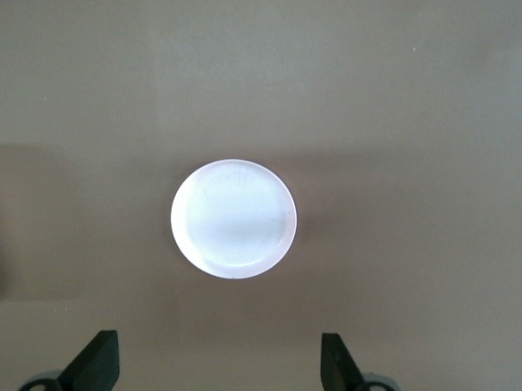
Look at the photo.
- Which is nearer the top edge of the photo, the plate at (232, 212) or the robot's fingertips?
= the plate at (232, 212)
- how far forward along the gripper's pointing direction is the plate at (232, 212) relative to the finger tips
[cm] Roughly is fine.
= 36
